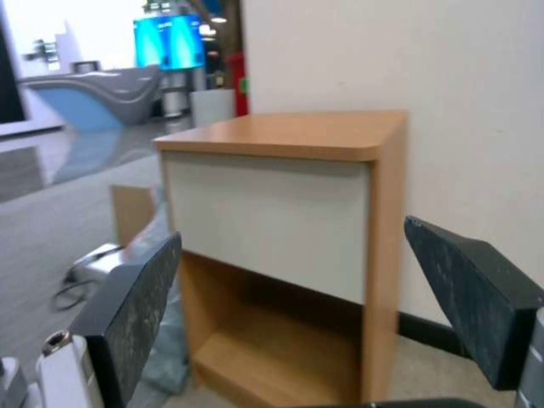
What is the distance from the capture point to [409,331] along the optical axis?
0.745 metres

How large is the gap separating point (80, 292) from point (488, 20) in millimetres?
1304

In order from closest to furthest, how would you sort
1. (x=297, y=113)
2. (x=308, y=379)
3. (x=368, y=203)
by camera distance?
(x=368, y=203), (x=308, y=379), (x=297, y=113)

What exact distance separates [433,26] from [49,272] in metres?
1.445

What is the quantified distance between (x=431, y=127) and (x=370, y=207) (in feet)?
1.238

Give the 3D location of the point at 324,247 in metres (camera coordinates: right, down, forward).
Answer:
(0.078, 0.045, 0.402)

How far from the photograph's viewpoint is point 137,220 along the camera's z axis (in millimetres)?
1170

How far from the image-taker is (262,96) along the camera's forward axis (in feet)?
2.579

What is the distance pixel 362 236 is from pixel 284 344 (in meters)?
0.363

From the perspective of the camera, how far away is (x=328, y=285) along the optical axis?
41.9 cm

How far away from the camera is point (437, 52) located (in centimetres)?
57.2

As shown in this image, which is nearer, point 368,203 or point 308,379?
point 368,203

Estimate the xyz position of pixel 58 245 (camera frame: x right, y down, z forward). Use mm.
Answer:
(-1027, 142, 1313)

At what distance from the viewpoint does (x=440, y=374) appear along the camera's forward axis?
640 millimetres

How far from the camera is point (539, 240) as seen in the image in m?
0.573

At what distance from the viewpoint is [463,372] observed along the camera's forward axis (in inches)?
25.34

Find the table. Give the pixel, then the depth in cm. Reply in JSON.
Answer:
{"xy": [272, 209], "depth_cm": 43.4}

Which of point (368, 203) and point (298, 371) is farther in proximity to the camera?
point (298, 371)
